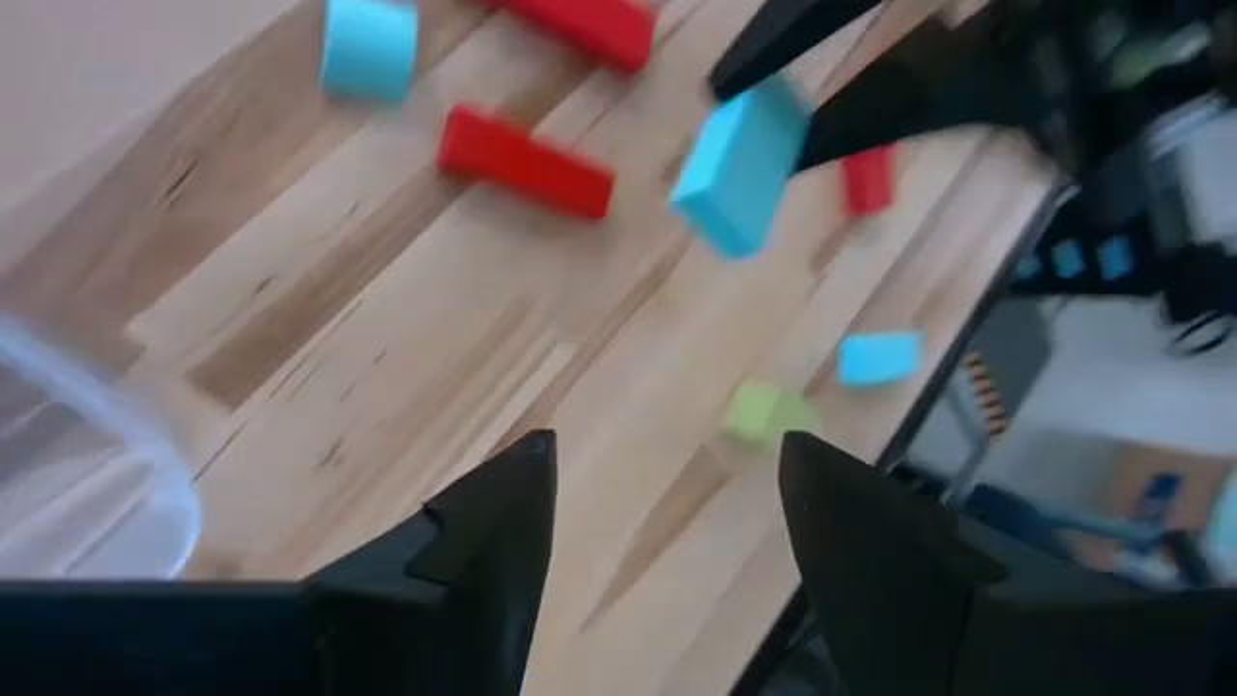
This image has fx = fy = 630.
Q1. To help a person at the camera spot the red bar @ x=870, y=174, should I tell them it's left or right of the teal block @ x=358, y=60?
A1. right

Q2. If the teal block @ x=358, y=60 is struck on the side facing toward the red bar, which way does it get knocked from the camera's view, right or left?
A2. left

